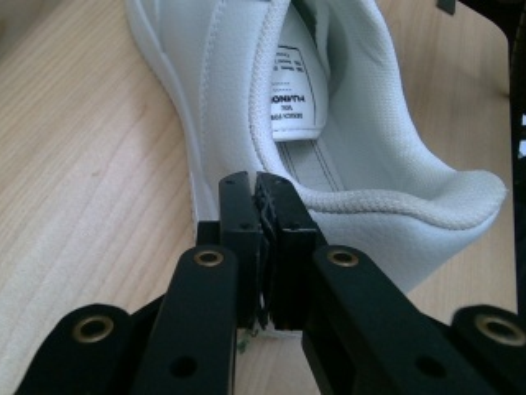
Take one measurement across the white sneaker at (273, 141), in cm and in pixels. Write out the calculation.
True size: about 11.1 cm
Edges: (193, 198), (393, 56)
Size in the image = sqrt((393 - 193)^2 + (198 - 56)^2) = 245 px
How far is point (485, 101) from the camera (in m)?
0.313
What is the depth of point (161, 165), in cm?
19.1
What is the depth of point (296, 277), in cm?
8.2
